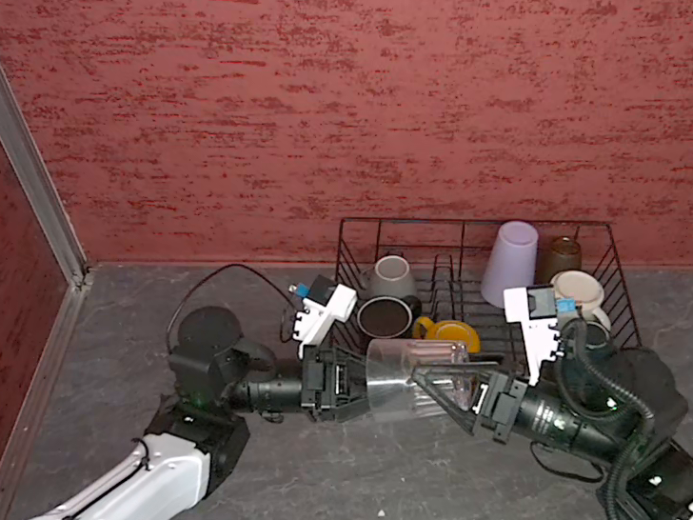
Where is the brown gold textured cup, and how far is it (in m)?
(564, 252), 1.129 m
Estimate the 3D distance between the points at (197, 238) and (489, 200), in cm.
51.9
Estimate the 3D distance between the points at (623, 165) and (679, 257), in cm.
26.7
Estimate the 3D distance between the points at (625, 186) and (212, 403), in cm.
80.8
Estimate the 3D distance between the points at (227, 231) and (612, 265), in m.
0.656
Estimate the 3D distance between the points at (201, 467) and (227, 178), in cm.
64.0
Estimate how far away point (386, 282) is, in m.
1.060
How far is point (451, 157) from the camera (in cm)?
109.2
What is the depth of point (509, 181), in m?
1.128
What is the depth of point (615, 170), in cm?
111.4
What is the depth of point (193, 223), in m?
1.203
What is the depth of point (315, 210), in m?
1.179
